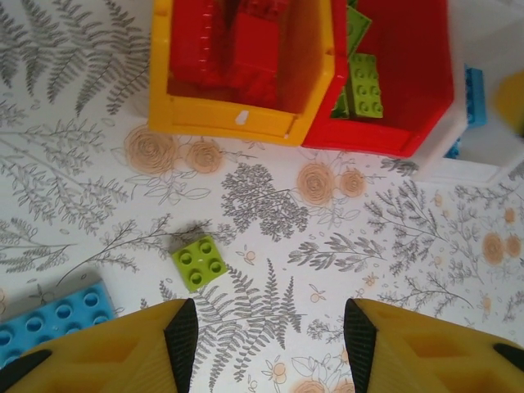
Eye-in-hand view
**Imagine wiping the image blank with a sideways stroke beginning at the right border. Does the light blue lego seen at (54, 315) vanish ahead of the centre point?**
no

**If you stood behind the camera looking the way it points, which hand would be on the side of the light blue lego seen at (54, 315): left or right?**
left

